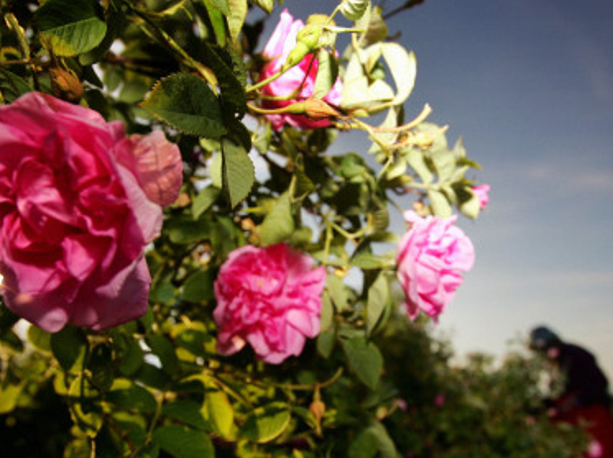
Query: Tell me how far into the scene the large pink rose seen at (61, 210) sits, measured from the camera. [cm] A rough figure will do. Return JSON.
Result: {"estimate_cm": 16}
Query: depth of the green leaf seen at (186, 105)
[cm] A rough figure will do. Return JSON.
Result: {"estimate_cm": 19}
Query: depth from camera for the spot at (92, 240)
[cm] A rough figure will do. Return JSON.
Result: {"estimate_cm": 17}
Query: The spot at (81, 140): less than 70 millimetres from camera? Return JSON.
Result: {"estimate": false}
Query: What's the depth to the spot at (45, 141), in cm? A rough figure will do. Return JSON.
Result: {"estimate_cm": 16}
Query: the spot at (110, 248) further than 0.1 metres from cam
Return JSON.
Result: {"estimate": true}
